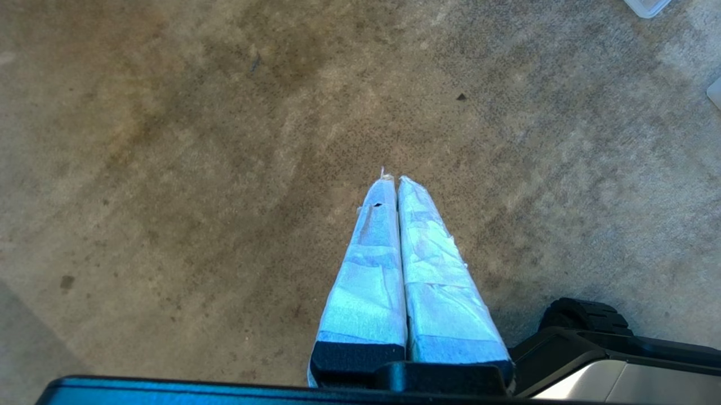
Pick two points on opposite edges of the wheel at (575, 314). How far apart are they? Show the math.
True span ~ 10.8 cm
Opposite edges: (544, 313), (623, 318)
Span in pixels = sqrt((623 - 544)**2 + (318 - 313)**2) = 79 px
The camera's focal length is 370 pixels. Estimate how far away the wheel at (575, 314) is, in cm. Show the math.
Depth = focal length * true span / span in pixels = 370 * 10.8 / 79 = 50.6 cm
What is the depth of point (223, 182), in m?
0.565
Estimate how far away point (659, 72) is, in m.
0.568
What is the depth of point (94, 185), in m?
0.563
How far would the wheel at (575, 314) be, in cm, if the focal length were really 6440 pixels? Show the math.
Depth = focal length * true span / span in pixels = 6440 * 10.8 / 79 = 880.4 cm
